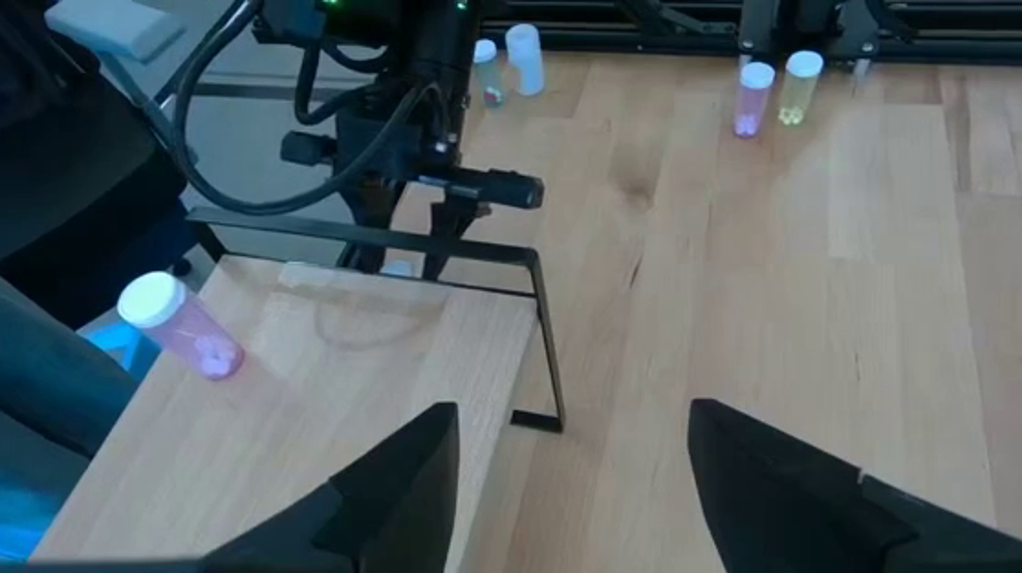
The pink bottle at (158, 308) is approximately 0.03 m in width.
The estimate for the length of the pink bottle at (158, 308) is 0.06 m.
